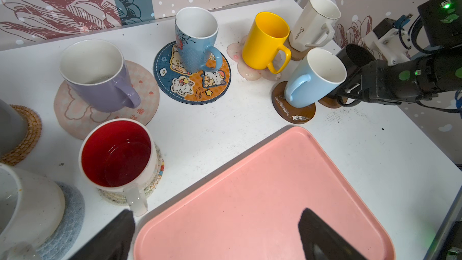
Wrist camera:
<question>How far do I shift left or right to line up with the tan cloud coaster located at (79, 118)?</question>
<answer>Roughly 240 mm left for the tan cloud coaster located at (79, 118).</answer>
<question>Left/right offset of the straw coaster located at (14, 156) with respect to the end effector?</question>
<answer>That's 302 mm left.</answer>
<question>Distance the end effector must still advance to draw even with the straw coaster located at (14, 156)?</question>
<answer>Estimated 145 mm.</answer>
<question>Tell me the distance between the camera and the tan cloud coaster located at (79, 118).</question>
<answer>Roughly 304 mm.</answer>
